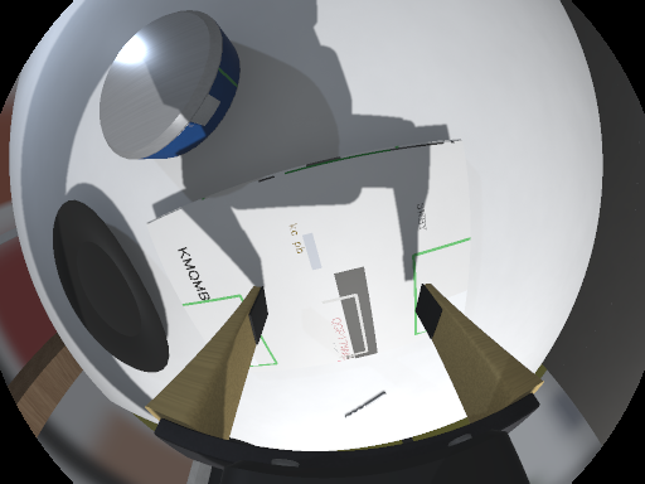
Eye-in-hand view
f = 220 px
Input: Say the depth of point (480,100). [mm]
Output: 93 mm
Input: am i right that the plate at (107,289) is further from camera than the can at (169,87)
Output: Yes
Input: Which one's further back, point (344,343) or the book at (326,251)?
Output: Point (344,343)
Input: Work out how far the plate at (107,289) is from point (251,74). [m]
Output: 0.215 m
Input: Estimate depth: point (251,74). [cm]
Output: 8.9 cm
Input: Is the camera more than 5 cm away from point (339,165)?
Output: Yes
